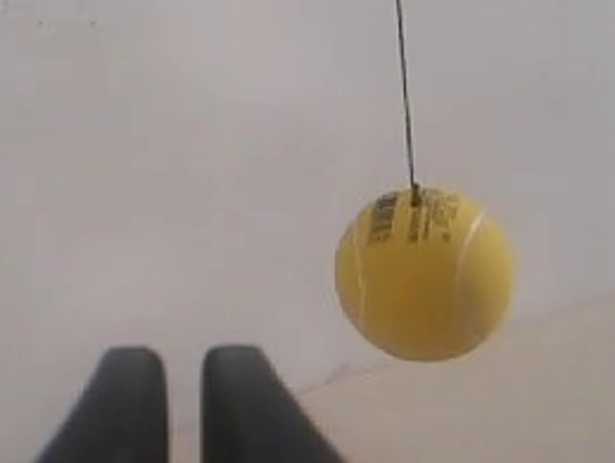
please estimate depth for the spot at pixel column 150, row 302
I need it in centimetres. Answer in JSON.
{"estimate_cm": 71.3}

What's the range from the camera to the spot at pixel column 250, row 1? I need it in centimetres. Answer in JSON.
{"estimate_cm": 68.1}

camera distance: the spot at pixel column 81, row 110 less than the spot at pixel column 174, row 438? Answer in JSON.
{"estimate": false}

